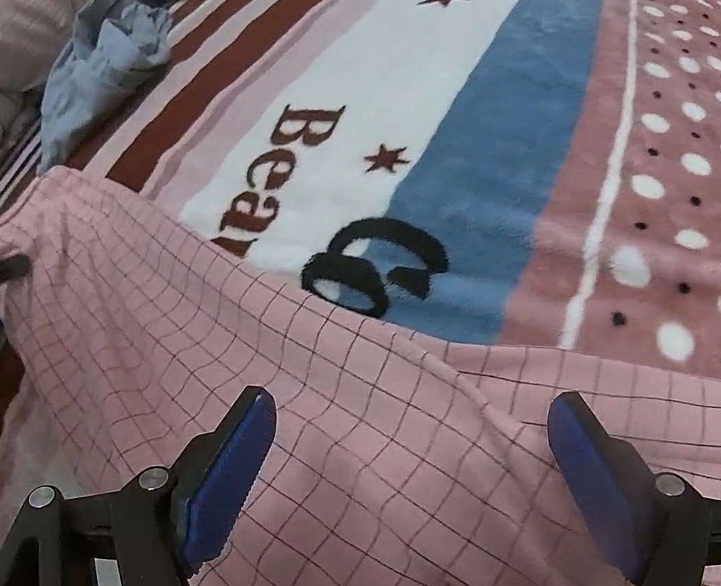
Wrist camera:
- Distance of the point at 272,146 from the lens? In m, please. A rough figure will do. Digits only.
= 0.28
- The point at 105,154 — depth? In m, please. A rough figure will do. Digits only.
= 0.36
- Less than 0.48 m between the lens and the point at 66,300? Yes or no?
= yes
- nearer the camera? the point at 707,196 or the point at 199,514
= point at 199,514
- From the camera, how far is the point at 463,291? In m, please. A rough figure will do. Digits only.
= 0.19
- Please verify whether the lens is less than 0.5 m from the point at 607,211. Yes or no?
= yes
